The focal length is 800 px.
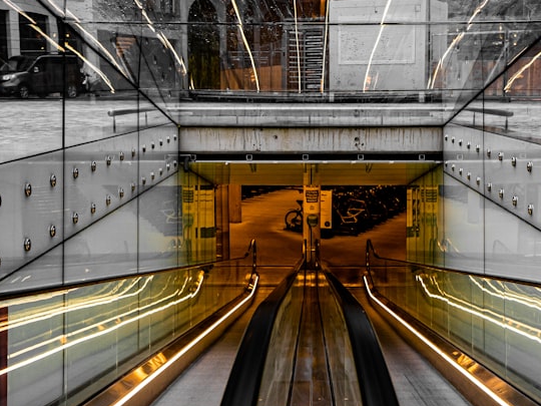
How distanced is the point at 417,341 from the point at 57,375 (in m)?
3.89

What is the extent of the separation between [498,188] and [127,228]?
13.6 feet

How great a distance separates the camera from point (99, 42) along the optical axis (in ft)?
28.2

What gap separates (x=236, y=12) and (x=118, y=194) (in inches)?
1031

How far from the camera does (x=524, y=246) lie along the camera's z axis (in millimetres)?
7452

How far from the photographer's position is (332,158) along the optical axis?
1476 cm

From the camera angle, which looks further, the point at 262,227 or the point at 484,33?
the point at 262,227

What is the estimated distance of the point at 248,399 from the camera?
3.00 metres

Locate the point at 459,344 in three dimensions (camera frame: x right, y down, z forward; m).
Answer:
(1.63, 1.22, 6.77)

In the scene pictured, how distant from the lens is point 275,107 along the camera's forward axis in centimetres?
1499

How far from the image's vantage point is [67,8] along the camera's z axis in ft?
68.5

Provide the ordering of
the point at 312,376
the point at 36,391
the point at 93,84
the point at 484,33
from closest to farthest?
the point at 36,391
the point at 312,376
the point at 93,84
the point at 484,33

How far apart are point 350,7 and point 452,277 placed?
1155 centimetres

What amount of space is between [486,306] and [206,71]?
10.3 meters

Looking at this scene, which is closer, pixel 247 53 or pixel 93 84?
pixel 93 84

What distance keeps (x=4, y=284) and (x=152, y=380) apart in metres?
1.16

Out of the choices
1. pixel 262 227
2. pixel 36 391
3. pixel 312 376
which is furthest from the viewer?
pixel 262 227

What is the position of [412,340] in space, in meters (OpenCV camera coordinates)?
(1.39, 1.35, 7.74)

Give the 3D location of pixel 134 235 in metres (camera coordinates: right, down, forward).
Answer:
(-1.57, 0.37, 9.35)

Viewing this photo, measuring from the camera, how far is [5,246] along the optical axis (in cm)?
494

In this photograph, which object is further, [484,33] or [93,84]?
[484,33]

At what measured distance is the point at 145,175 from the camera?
10.4 m

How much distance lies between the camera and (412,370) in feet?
21.2
